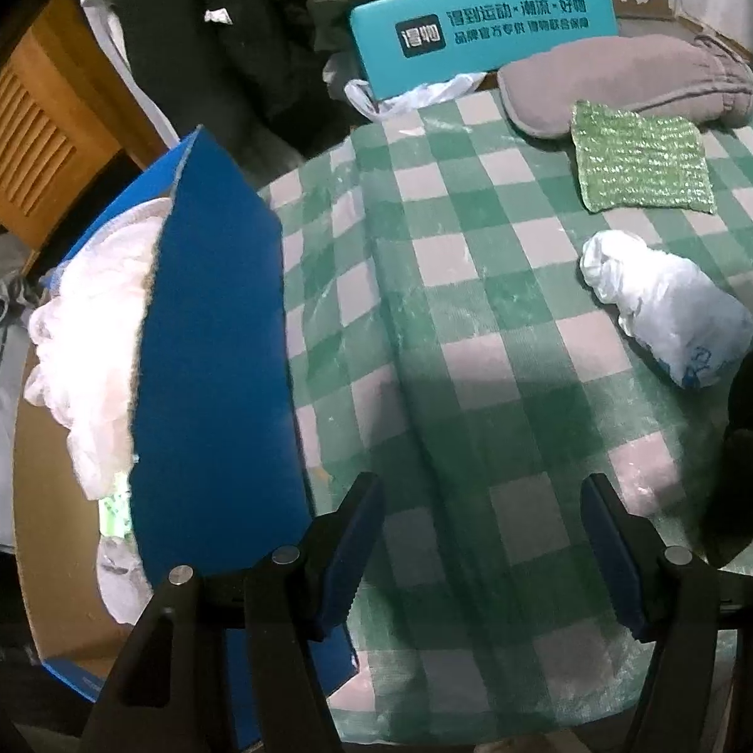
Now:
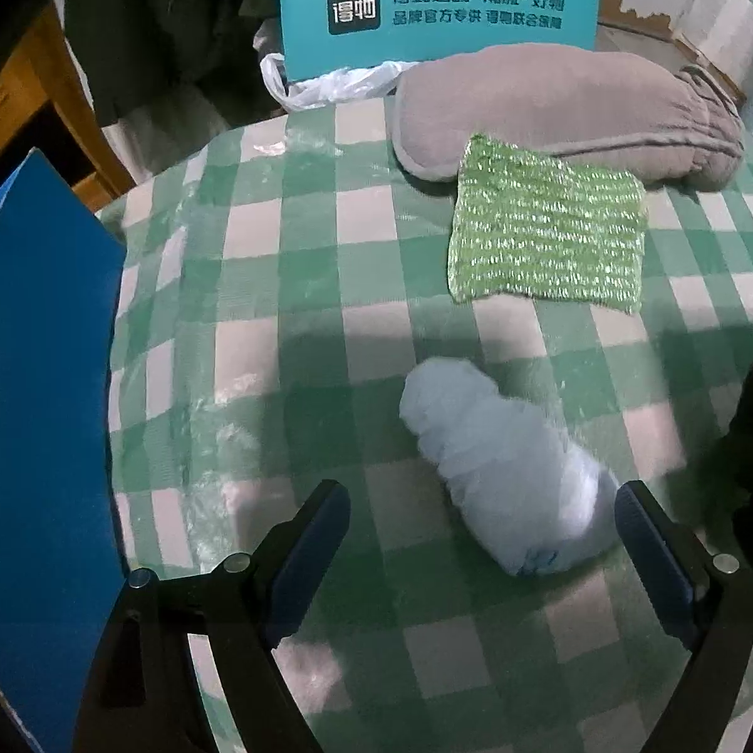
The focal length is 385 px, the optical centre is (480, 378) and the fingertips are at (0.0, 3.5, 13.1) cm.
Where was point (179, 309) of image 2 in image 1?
[370, 238]
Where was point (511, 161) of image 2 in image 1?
[605, 115]
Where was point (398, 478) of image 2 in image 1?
[583, 326]
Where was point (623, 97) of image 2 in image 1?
[663, 65]
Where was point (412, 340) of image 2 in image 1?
[568, 239]
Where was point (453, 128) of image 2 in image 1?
[553, 102]
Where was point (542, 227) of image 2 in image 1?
[638, 157]
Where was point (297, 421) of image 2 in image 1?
[497, 296]
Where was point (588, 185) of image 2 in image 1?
[657, 128]
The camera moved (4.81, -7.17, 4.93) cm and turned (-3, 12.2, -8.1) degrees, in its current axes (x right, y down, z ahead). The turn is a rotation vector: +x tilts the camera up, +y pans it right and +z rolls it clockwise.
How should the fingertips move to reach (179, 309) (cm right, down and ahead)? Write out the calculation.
Same point in image 1: (370, 238)
Lens distortion: large, but it has little effect on this depth
With the camera's turn undone = (370, 238) rotated by (3, -12.2, 8.1) degrees = (296, 180)
Shift in y = 180 - 309 = -129 px
Pixels from centre = 180 - 378 = -198 px
Depth = (focal length · move down - pixels from centre · move ahead) / shift = (385 · (-7.17) - (-198) · 4.93) / (-129) = (-2760.45 - (-976.14)) / (-129) = -1784.31 / (-129) = 13.8 cm
Right of the camera ≈ -14.2 cm
Down from the camera ≈ -3.3 cm
Offset = (right, down, depth) - fingertips = (-14.2, -3.3, 13.8) - (0.0, 3.5, 13.1) = (-14.2, -6.8, 0.7) cm
Would closing now pinch that exact spot? no
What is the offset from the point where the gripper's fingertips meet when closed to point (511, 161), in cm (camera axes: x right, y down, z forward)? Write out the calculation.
Same point in image 1: (605, 115)
Lens distortion: too large to triangulate
Depth by eye ≈ 15.5 cm
Right of the camera ≈ 1.4 cm
Down from the camera ≈ -9.9 cm
Offset = (right, down, depth) - fingertips = (1.4, -9.9, 15.5) - (0.0, 3.5, 13.1) = (1.4, -13.4, 2.4) cm
Would closing now pinch that exact spot? no
